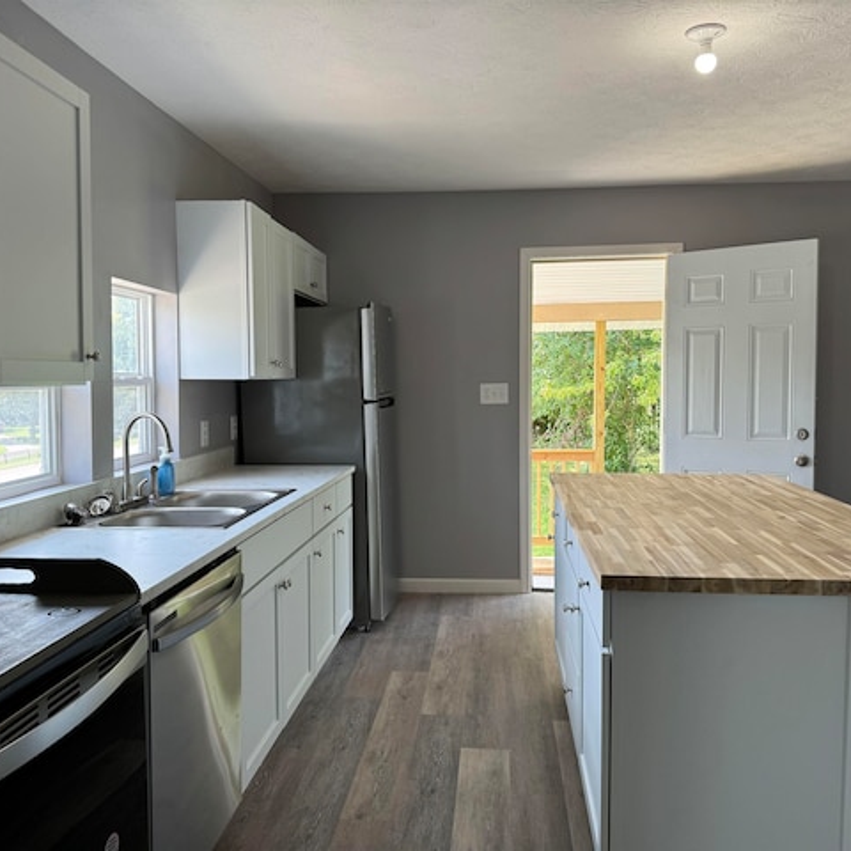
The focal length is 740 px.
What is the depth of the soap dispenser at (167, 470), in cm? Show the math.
Endpoints: (165, 450), (165, 497)
True span ≈ 17.5 cm
Span in the image = 497 - 450 = 47 px
Distance from the camera = focal length * true span / span in the image = 740 * 17.5 / 47 = 275.5 cm
